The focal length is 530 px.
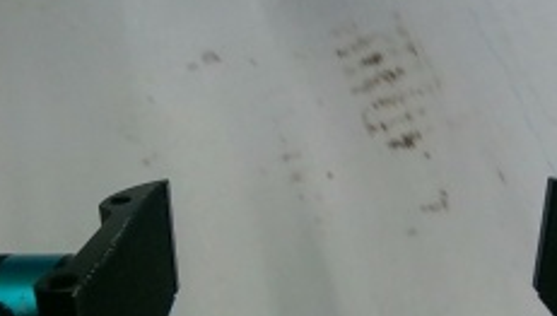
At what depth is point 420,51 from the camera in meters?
0.264

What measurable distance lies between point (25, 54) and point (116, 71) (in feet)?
0.152

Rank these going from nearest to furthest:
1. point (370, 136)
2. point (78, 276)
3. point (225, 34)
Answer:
point (78, 276), point (370, 136), point (225, 34)

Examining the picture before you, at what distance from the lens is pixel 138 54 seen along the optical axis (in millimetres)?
263

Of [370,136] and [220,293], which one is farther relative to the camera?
[370,136]

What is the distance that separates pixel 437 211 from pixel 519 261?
0.042m

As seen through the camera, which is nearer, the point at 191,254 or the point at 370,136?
the point at 191,254

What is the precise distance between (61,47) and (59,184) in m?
0.072

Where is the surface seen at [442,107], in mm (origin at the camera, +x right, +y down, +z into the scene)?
(80, -25, 253)

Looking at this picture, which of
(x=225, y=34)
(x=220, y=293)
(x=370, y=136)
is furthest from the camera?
(x=225, y=34)

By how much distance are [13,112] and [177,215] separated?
9.4 cm

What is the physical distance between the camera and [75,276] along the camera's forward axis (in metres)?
0.069

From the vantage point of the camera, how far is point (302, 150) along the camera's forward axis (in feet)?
0.803

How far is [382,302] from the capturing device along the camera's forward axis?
220 millimetres

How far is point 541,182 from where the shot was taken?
240 millimetres

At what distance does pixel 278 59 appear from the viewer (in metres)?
0.262

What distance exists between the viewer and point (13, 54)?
0.263 meters

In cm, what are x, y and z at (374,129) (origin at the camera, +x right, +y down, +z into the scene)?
(4.6, -1.4, 24.9)

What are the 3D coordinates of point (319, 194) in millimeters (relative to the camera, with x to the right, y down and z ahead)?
(19, 17, 237)

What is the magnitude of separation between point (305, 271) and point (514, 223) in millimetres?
98

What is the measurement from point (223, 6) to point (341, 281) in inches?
5.93

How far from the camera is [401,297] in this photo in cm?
22.1

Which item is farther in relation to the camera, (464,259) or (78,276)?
(464,259)
